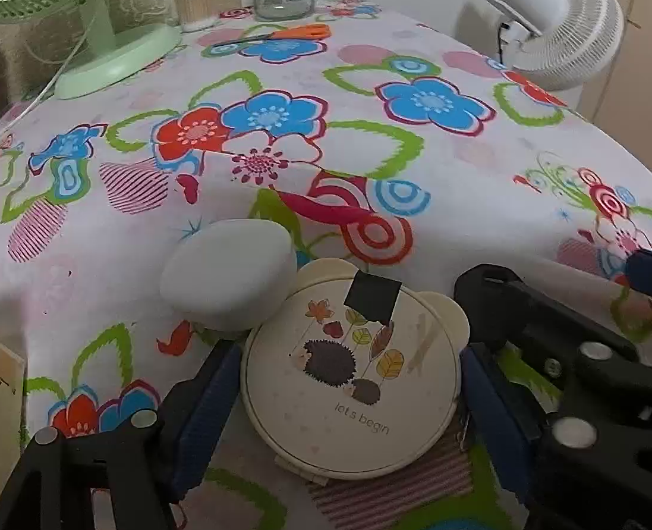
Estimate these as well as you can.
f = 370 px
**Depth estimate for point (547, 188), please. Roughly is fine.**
Along the camera's viewing axis, point (547, 188) is 7 inches out.

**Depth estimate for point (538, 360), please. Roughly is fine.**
Along the camera's viewing axis, point (538, 360) is 3 inches out.

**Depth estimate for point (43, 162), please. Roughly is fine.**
Along the camera's viewing axis, point (43, 162) is 8 inches out.

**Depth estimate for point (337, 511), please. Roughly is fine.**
Along the camera's viewing axis, point (337, 511) is 4 inches out.

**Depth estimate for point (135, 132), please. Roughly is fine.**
Along the camera's viewing axis, point (135, 132) is 9 inches out.

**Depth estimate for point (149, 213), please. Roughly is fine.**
Along the camera's viewing axis, point (149, 213) is 7 inches out.

